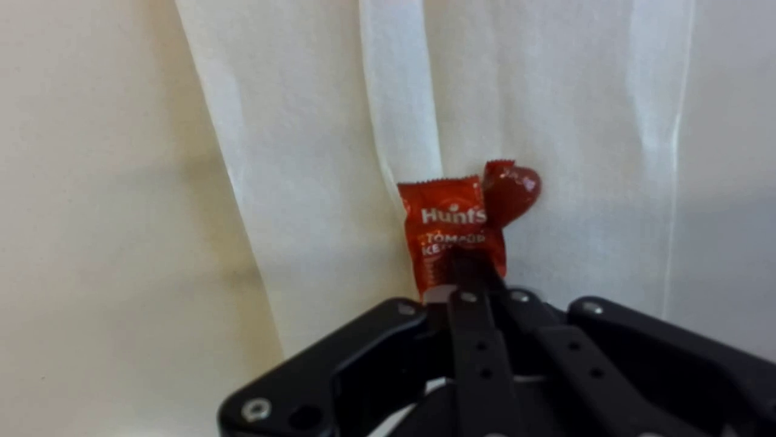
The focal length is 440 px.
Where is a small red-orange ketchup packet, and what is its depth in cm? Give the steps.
Position in the image: (445, 223)
Edges: (407, 243), (489, 225)
Apparent span = √((489 - 407)² + (243 - 225)²) = 84 px
Actual span ≈ 3.0 cm
Depth = focal length × actual span / apparent span = 440 × 3.0 / 84 = 15.7 cm
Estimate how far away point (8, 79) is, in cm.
14.5
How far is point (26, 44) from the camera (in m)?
0.141
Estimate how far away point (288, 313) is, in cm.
18.4
